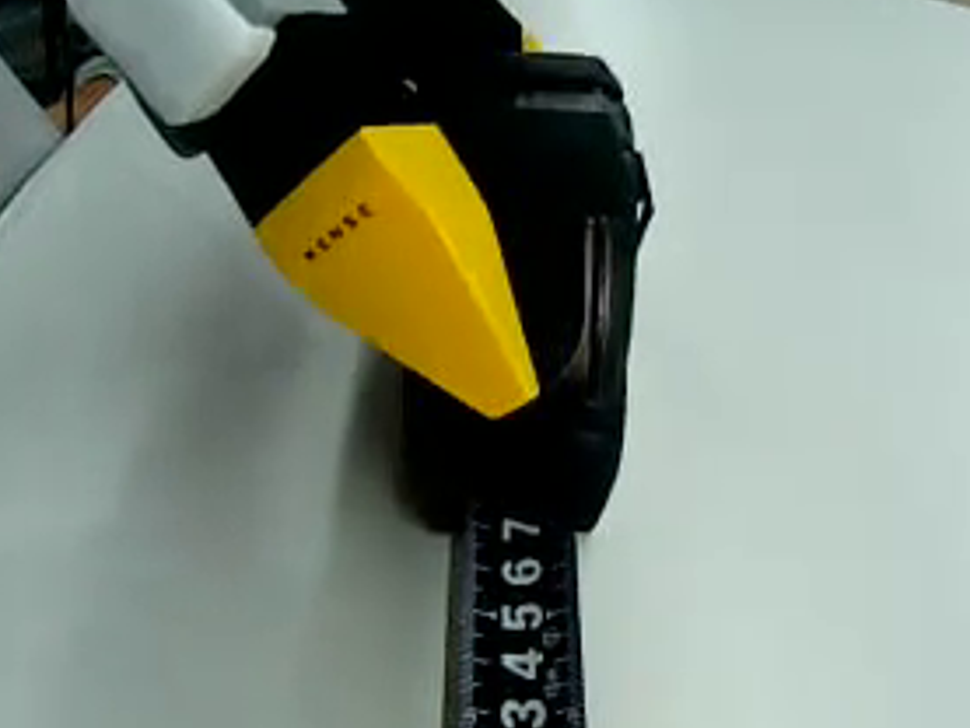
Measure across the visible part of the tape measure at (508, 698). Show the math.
Physical span ~ 2.3 cm
Endpoints: (448, 702), (581, 695)
Span in the image = sqrt((581 - 448)**2 + (702 - 695)**2) = 133 px
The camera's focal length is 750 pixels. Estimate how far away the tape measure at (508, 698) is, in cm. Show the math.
Distance from the camera = focal length * physical span / span in the image = 750 * 2.3 / 133 = 13.0 cm
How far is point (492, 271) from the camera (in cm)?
11.4
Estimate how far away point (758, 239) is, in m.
0.23
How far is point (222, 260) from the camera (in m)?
0.23
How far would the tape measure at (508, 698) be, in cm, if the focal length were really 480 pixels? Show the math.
Distance from the camera = focal length * physical span / span in the image = 480 * 2.3 / 133 = 8.3 cm
